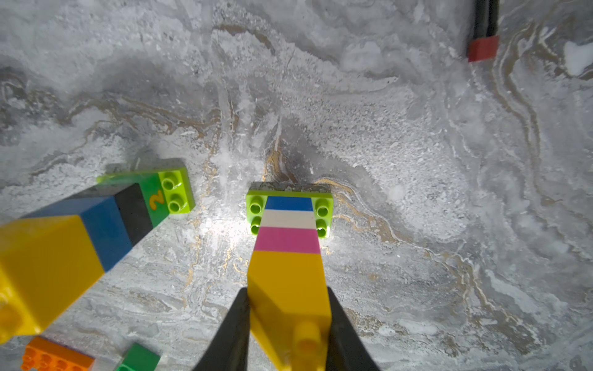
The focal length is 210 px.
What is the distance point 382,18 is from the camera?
123 millimetres

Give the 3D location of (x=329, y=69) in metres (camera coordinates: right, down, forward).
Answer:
(0.027, -0.067, 0.132)

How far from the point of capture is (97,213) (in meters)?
0.10

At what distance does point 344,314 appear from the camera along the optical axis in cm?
7.6

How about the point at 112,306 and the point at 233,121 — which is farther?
the point at 112,306

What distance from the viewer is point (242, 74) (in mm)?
135

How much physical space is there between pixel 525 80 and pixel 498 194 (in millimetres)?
73

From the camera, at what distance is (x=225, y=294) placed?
19.4 centimetres

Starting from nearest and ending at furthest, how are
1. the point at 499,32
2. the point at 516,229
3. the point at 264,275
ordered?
1. the point at 264,275
2. the point at 499,32
3. the point at 516,229

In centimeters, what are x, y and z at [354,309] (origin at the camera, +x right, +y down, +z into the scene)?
(6.3, 11.2, 19.5)

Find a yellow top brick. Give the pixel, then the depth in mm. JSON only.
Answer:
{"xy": [288, 283], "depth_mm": 82}

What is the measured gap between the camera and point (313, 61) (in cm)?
13.1

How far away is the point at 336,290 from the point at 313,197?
95mm

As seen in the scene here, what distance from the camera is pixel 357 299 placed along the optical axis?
0.19m

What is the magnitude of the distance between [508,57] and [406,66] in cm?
6.2

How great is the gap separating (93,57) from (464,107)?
245 mm

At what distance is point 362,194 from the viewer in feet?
0.52

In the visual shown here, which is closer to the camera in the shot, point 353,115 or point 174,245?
point 353,115
